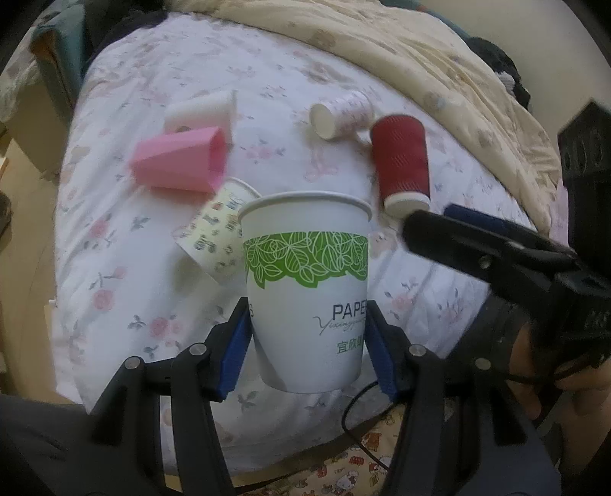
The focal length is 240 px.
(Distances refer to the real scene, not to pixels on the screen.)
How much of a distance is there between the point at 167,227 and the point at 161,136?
3.80 inches

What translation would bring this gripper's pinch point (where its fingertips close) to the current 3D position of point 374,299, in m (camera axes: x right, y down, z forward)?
(0.071, 0.021, 0.103)

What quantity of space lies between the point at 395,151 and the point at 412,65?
0.33 metres

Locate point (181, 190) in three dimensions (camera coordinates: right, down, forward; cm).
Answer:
(-13.5, -5.9, 22.3)

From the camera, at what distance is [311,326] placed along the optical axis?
0.280ft

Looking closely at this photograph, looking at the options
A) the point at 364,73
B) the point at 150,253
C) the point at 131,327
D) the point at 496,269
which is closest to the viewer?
the point at 496,269

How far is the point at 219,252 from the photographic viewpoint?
166mm

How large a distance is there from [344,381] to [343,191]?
0.23 metres

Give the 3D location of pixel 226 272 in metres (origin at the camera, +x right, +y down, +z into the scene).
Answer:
(-0.063, 0.021, 0.176)

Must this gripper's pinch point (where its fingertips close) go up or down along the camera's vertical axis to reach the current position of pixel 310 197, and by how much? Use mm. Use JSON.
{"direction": "up", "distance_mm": 53}

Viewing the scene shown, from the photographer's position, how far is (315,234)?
8.6 centimetres

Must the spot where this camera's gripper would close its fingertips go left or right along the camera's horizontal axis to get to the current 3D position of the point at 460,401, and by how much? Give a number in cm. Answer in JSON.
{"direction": "right", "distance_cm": 5.5}

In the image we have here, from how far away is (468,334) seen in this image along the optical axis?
241 mm

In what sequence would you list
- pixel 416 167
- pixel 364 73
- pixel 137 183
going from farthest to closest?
pixel 364 73 → pixel 416 167 → pixel 137 183

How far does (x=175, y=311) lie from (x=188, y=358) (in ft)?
0.45

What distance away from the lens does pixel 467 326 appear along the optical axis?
0.819 ft

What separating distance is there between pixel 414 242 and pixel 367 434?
0.975 ft

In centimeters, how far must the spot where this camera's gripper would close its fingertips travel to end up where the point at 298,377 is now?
4.8

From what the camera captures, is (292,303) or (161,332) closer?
(292,303)

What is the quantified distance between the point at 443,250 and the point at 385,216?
0.21 m

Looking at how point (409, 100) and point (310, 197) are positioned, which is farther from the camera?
point (409, 100)

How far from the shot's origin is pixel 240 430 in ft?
0.49

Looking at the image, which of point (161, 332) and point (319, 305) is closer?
point (319, 305)

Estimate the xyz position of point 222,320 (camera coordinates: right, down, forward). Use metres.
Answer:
(-0.074, 0.066, 0.191)

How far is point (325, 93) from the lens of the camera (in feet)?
1.18

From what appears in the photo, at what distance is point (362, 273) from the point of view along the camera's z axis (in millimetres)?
97

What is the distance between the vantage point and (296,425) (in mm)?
163
